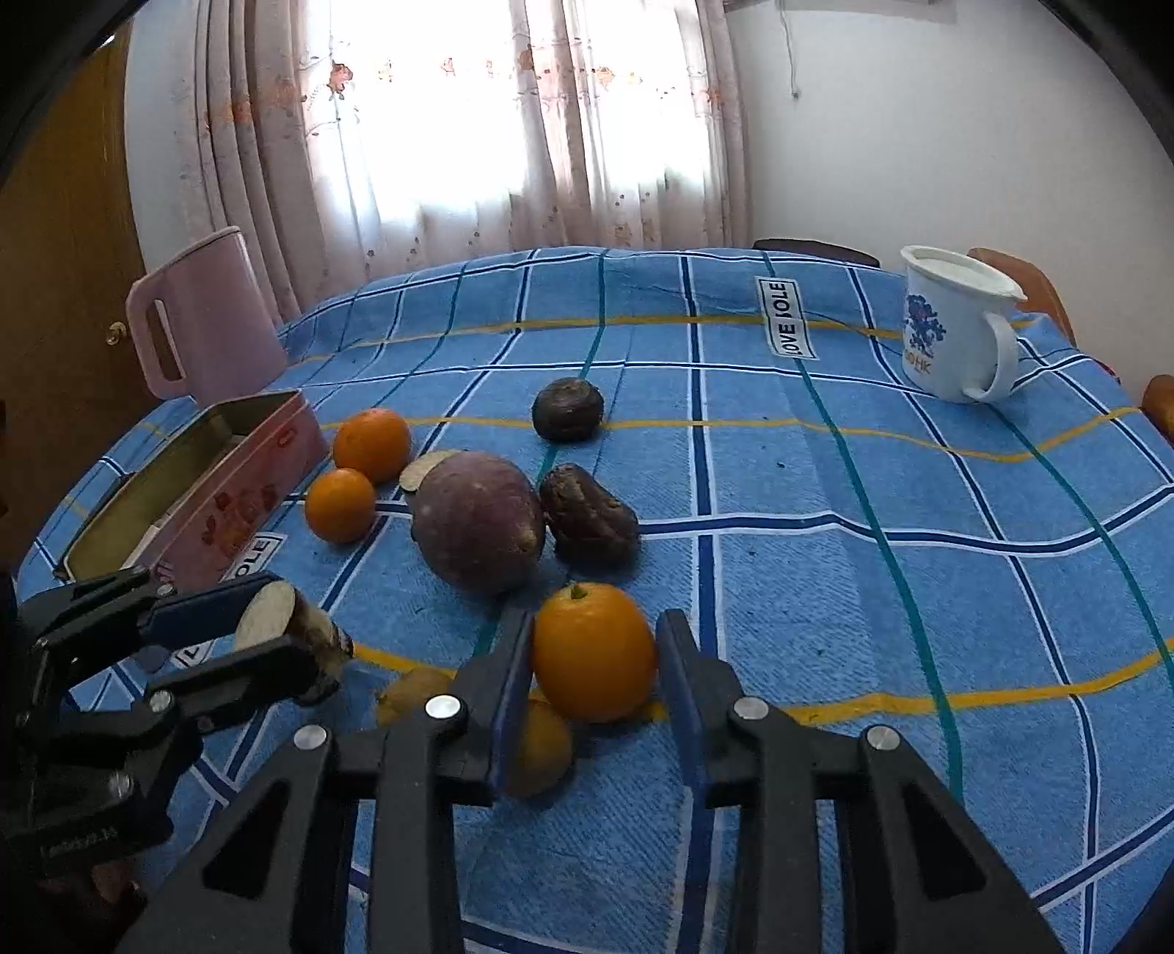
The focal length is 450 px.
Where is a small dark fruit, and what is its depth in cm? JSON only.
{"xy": [569, 409], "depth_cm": 22.8}
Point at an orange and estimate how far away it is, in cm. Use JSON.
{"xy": [593, 654], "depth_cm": 10.6}
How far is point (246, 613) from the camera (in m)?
0.109
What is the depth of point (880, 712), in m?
0.101
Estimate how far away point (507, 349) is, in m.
0.352
